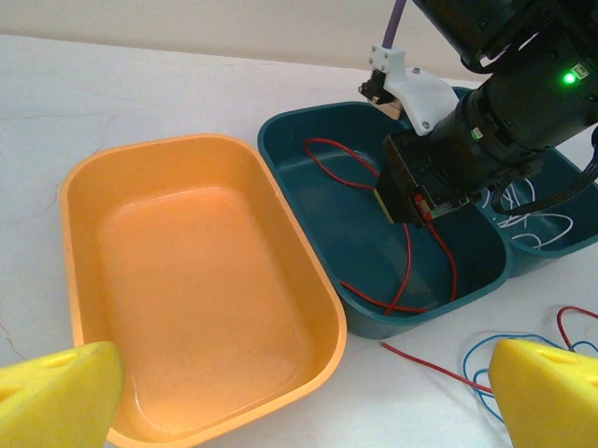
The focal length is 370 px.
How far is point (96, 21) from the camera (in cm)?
50.8
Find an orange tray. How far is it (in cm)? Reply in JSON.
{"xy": [187, 280], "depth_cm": 31.4}
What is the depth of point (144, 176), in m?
0.338
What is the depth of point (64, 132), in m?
0.405
